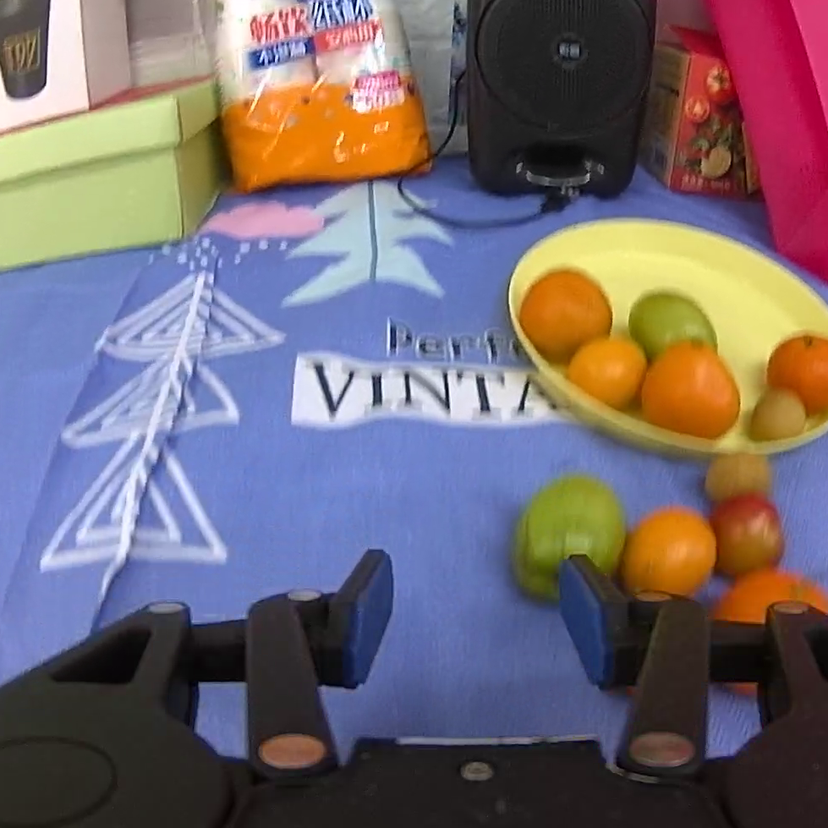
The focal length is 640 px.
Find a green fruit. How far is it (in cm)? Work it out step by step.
Position in the image: (575, 514)
Opposite edges: (512, 560), (622, 508)
Apparent size = √((622 − 512)² + (560 − 508)²) = 122 px
True size ≈ 3.9 cm
Distance from the camera = focal length × true size ÷ apparent size = 640 × 3.9 ÷ 122 = 20.5 cm
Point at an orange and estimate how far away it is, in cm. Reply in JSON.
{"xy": [688, 392], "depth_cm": 24.0}
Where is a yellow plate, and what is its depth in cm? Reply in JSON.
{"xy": [753, 300], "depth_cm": 35.0}
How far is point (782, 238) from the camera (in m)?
0.381
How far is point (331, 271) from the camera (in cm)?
33.9
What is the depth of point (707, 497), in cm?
24.0
